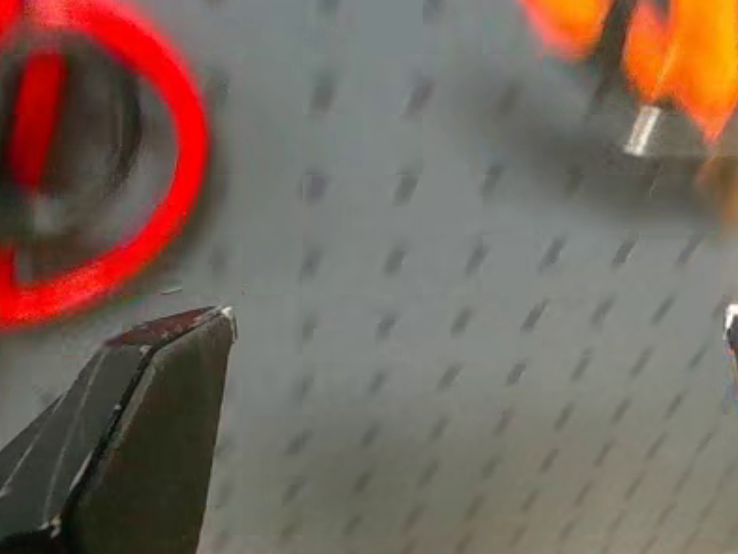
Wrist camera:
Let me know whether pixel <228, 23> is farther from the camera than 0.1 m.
Yep

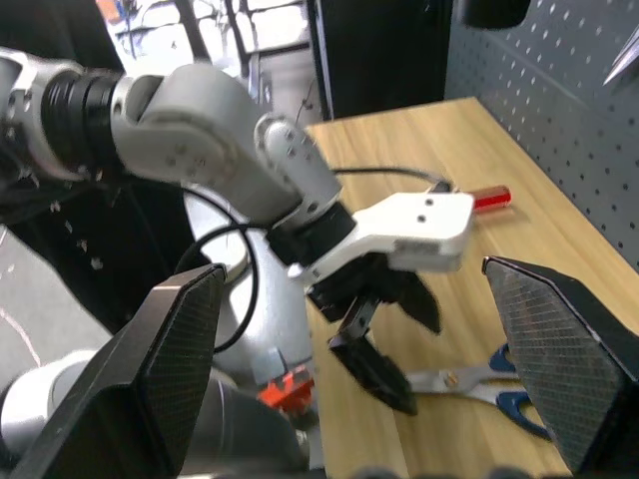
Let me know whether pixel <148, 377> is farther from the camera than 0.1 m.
Nope

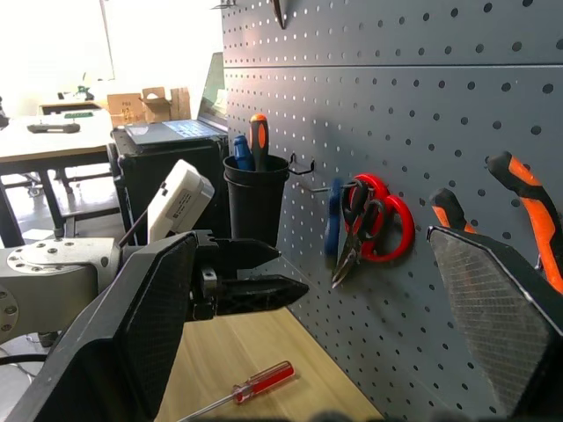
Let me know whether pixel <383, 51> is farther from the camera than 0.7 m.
Nope

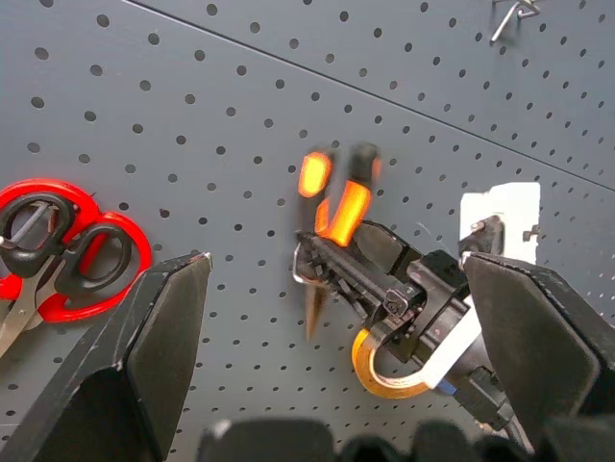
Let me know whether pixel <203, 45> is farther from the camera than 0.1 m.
Yep

